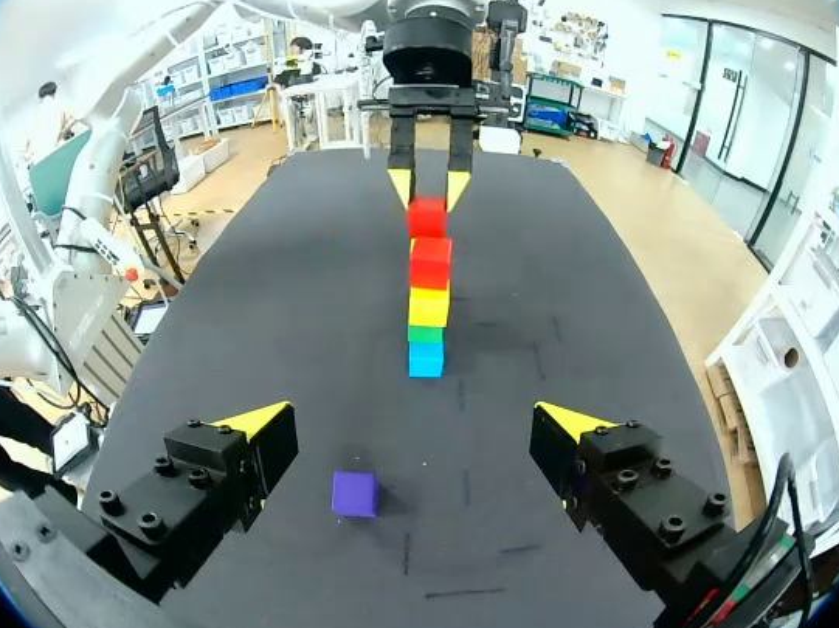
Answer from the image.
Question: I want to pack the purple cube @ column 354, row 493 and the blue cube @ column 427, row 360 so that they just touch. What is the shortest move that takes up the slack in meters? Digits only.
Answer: 0.108

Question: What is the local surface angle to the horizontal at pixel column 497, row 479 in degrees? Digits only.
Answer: 0

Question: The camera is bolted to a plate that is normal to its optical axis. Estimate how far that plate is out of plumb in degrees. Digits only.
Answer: 48

